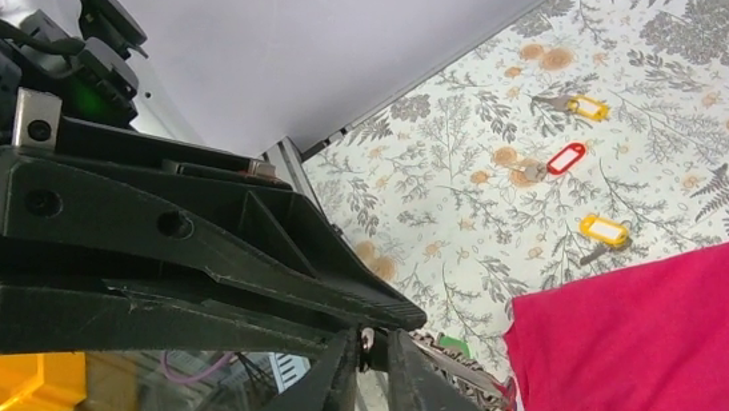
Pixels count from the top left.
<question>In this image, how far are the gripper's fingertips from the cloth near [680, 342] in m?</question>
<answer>Roughly 0.375 metres.</answer>
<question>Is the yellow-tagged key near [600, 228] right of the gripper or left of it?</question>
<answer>The answer is right.</answer>
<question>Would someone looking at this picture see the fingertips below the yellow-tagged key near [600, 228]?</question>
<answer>Yes.</answer>
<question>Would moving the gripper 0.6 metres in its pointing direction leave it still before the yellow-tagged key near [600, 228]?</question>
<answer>no</answer>
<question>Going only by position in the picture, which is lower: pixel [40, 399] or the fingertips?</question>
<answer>Pixel [40, 399] is lower in the picture.</answer>
